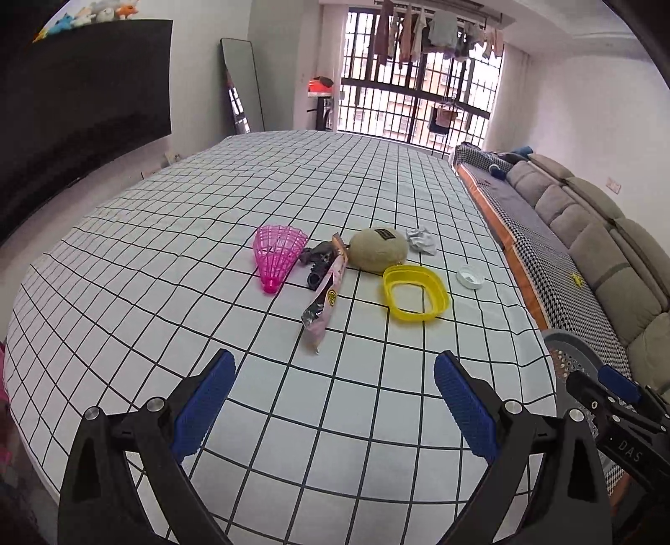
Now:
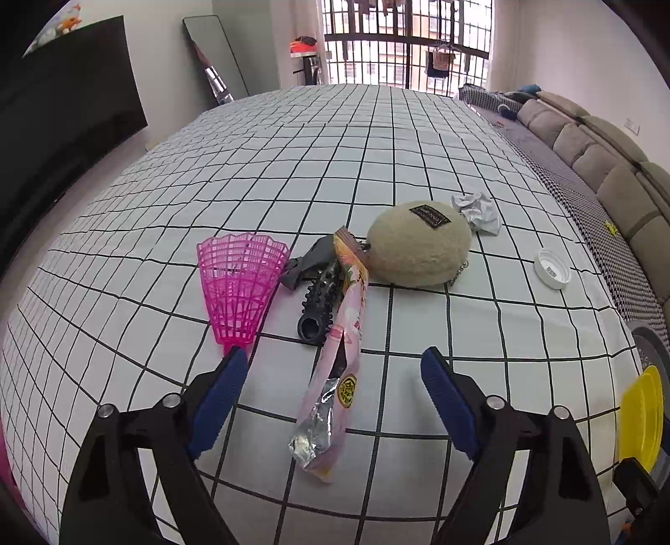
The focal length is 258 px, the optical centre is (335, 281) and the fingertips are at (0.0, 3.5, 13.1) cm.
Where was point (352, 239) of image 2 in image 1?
[341, 239]
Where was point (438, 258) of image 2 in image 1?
[385, 253]
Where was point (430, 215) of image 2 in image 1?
[385, 233]
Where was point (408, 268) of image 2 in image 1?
[367, 257]
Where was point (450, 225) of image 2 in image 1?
[394, 239]
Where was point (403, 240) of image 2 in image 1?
[367, 242]
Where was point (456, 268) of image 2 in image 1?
[395, 263]
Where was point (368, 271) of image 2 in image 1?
[347, 259]
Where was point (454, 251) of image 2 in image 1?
[393, 251]
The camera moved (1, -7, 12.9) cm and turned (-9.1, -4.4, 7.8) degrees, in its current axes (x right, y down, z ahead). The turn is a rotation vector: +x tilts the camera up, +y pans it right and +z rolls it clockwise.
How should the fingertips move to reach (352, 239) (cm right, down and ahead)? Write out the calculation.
In image 1: (341, 239)
Lens distortion: small
Without the rotation = (341, 239) rotated by (9.1, 4.4, -7.8) degrees = (353, 193)
Parallax in y = 193 - 239 = -46 px
Pixels from centre = 193 - 281 = -88 px
Depth = (focal length * move down - pixels from centre * move ahead) / parallax = (258 * (-7) - (-88) * 12.9) / (-46) = (-1806 - (-1135.2)) / (-46) = -670.8 / (-46) = 14.6 cm
Right of the camera = (x - centre x) * depth / focal length = (352 - 335) * 14.6 / 258 = 1.0 cm
Down from the camera = (y - centre y) * depth / focal length = (239 - 281) * 14.6 / 258 = -2.4 cm
Offset = (right, down, depth) - fingertips = (1.0, -2.4, 14.6) - (0.0, 3.5, 13.1) = (1.0, -5.9, 1.5) cm
Is that point where the fingertips would close? no
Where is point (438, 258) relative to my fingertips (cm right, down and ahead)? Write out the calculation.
In image 1: (385, 253)
Lens distortion: small
Without the rotation = (385, 253) rotated by (9.1, 4.4, -7.8) degrees = (401, 201)
Parallax in y = 201 - 258 = -57 px
Pixels from centre = 201 - 281 = -80 px
Depth = (focal length * move down - pixels from centre * move ahead) / parallax = (258 * (-7) - (-80) * 12.9) / (-57) = (-1806 - (-1032)) / (-57) = -774 / (-57) = 13.6 cm
Right of the camera: about 5.8 cm
Down from the camera: about -1.3 cm
Offset = (right, down, depth) - fingertips = (5.8, -1.3, 13.6) - (0.0, 3.5, 13.1) = (5.8, -4.8, 0.5) cm
Is that point where the fingertips would close? no
